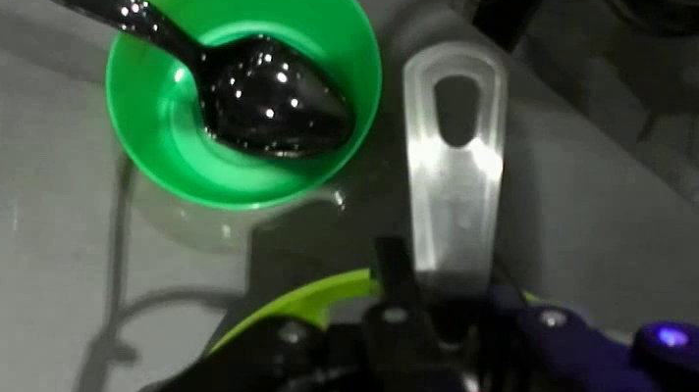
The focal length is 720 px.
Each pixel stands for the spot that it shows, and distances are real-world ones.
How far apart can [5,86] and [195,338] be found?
0.161 m

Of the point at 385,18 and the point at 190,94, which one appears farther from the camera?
the point at 385,18

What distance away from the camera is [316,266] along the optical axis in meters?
0.339

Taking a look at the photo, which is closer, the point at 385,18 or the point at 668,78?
the point at 385,18

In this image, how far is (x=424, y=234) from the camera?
0.152m

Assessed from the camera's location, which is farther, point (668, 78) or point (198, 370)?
point (668, 78)

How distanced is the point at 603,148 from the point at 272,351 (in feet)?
0.943

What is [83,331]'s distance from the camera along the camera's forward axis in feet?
1.069

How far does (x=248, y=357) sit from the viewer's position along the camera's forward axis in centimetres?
11.2

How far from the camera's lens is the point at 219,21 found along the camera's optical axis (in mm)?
348

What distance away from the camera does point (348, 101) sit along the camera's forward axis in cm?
33.9

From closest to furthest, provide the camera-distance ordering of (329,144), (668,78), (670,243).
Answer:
(329,144) → (670,243) → (668,78)

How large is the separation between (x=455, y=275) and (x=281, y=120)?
0.191 m

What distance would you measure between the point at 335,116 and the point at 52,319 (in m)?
0.162

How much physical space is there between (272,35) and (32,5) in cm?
12.7

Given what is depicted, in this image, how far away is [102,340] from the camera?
1.066 ft

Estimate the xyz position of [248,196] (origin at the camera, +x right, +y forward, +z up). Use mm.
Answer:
(-47, 331, 0)

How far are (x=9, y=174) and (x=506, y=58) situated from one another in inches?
9.99

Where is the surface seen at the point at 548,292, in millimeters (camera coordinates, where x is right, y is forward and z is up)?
(93, 343, -46)

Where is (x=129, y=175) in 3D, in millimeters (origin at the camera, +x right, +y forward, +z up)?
(-107, 345, 10)

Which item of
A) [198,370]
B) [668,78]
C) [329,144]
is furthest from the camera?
[668,78]

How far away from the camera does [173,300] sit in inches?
13.02

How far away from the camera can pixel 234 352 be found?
0.114 m
